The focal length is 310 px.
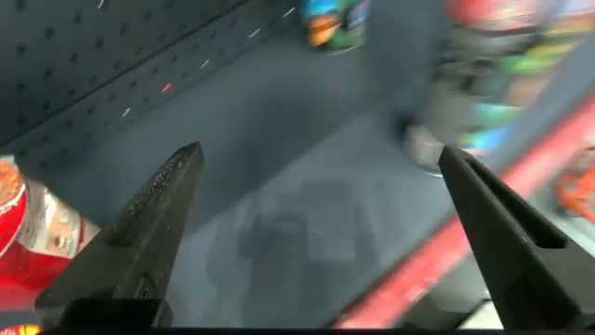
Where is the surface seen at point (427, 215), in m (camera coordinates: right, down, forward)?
(0.105, 0.035, 0.243)

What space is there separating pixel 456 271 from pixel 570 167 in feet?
0.48

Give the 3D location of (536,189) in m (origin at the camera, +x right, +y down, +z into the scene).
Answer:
(0.207, 0.015, 0.258)

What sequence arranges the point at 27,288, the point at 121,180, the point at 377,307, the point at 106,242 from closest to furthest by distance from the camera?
the point at 106,242
the point at 27,288
the point at 377,307
the point at 121,180

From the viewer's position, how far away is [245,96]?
331 millimetres

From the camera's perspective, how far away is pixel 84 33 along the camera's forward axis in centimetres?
25.4

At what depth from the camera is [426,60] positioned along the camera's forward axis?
31.9 centimetres

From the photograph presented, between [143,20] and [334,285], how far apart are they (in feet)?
0.93

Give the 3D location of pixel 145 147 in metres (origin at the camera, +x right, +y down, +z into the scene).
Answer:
(-0.160, -0.026, 0.320)

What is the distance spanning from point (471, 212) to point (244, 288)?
18.6cm

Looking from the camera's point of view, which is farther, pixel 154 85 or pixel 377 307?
pixel 154 85

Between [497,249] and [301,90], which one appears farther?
[301,90]

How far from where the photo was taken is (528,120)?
0.27m

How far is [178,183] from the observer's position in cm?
10.3

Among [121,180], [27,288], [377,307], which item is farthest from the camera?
[121,180]

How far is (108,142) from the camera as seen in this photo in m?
0.33

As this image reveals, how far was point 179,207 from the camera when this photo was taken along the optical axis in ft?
0.34

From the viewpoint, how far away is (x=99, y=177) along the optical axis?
0.31 meters

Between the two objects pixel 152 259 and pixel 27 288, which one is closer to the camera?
pixel 152 259

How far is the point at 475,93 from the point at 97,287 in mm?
200

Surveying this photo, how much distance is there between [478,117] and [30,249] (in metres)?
0.28

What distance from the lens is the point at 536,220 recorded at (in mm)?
86
